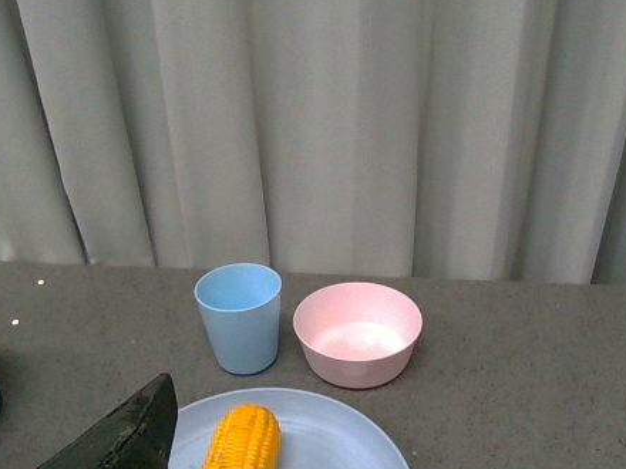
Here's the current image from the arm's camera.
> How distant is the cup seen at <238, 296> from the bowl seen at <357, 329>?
approx. 4.9 inches
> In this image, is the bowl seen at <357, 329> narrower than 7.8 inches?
yes
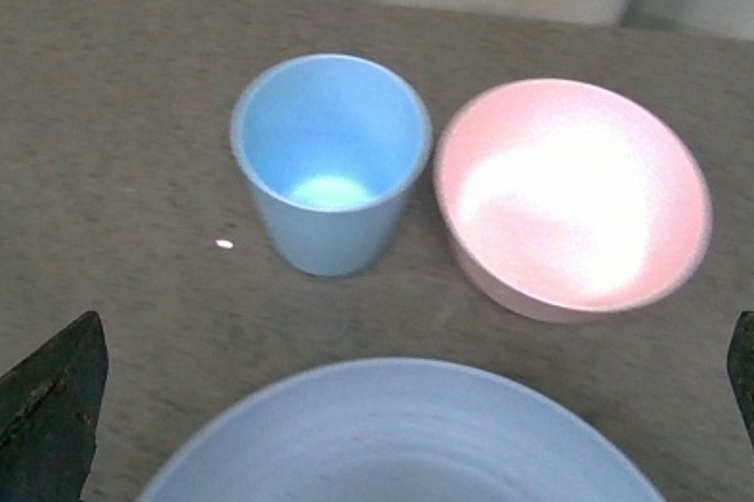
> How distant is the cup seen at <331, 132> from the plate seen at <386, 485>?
approx. 6.0 inches
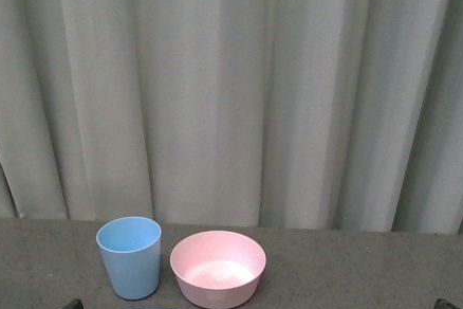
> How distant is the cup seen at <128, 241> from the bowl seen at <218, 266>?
approx. 5.0 inches
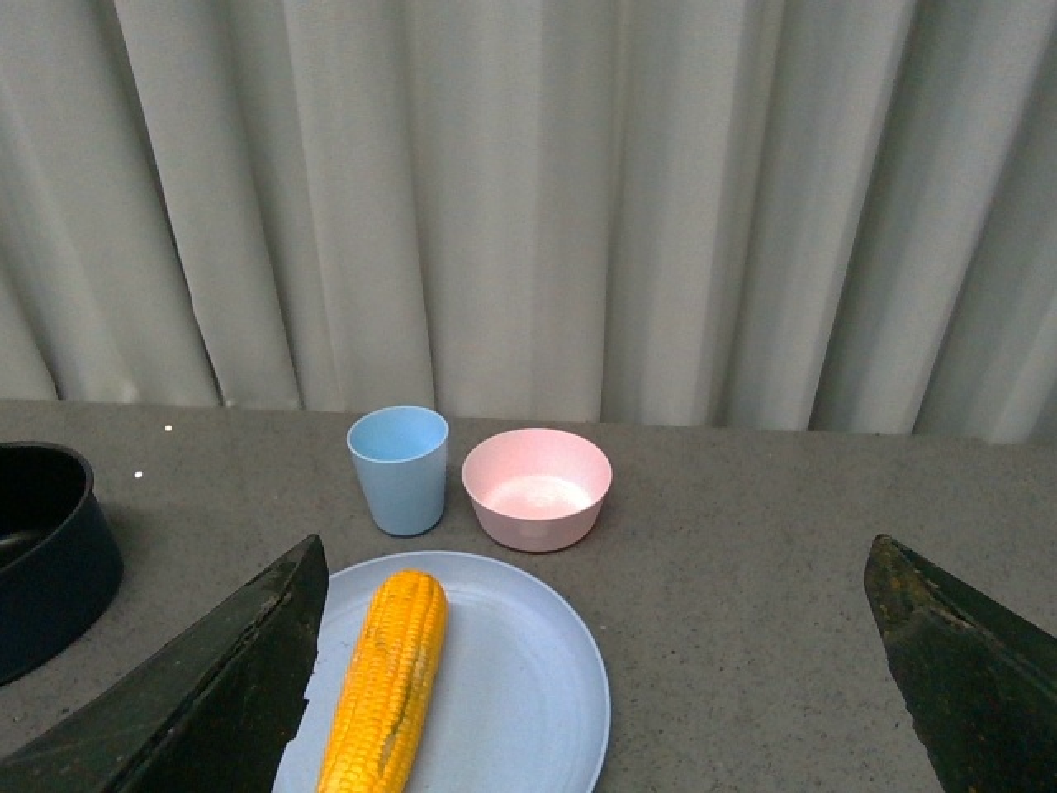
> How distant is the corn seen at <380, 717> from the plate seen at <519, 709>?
approx. 3.6 inches
